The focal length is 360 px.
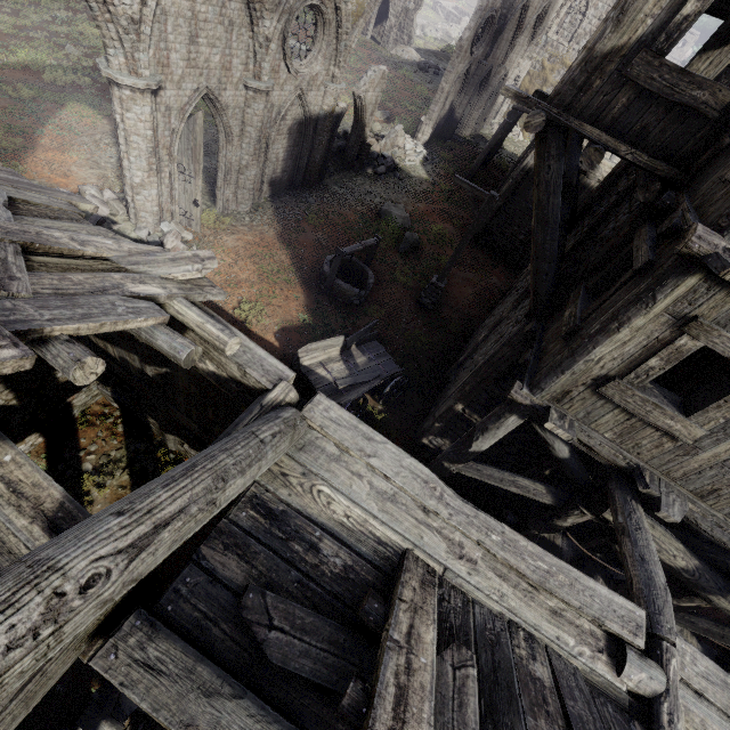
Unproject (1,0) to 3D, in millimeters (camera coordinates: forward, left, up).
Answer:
(19016, 18926, 18986)

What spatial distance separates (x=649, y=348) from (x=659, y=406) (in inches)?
34.8

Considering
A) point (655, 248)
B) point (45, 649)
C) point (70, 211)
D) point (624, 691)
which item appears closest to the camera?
point (45, 649)

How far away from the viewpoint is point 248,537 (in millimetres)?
3303

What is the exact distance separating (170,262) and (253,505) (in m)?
2.87

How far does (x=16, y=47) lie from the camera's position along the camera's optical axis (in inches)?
657

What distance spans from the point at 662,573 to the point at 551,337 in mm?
3599

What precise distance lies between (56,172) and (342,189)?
11.1m

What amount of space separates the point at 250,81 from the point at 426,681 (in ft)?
47.7

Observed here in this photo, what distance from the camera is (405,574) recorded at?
10.7ft

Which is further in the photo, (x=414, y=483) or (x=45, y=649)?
(x=414, y=483)

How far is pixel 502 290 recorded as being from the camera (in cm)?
1711

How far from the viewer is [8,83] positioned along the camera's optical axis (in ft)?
49.4

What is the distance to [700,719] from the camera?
351 cm

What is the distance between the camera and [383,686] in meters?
2.15

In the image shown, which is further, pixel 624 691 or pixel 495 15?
pixel 495 15

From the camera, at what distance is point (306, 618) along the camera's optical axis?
2906 millimetres

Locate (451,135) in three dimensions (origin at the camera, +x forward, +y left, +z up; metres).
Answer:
(26.52, -6.26, 16.70)

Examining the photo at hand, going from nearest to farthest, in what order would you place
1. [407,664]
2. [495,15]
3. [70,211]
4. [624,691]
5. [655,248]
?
[407,664] → [624,691] → [70,211] → [655,248] → [495,15]

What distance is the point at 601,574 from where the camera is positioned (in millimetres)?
7641

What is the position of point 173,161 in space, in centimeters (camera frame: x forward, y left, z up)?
(1117, 585, 623)

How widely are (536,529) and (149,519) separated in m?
7.36
